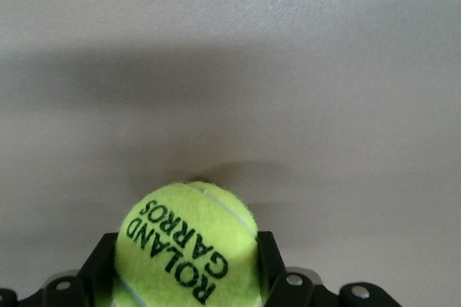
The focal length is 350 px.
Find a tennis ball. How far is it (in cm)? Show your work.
Position in the image: (187, 246)
Edges: (115, 257), (257, 257)
Size in the image = 257 - 115 = 142 px
Physical size ≈ 5.4 cm
Distance = focal length × physical size / size in the image = 350 × 5.4 / 142 = 13.3 cm
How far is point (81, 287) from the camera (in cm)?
11.1
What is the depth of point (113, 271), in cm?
13.6
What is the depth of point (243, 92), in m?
0.164
